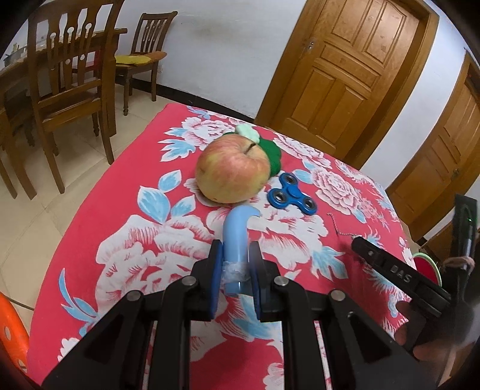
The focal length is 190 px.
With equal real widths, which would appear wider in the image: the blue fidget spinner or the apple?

the apple

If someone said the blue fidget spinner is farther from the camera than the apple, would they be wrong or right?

right

